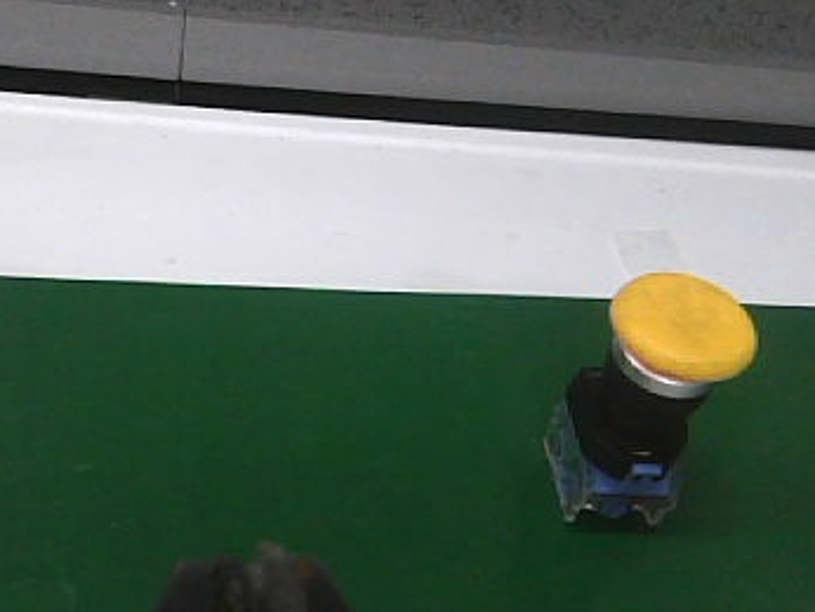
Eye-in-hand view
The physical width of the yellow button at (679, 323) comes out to thirty-six millimetres.
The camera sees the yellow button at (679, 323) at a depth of three hundred eleven millimetres.
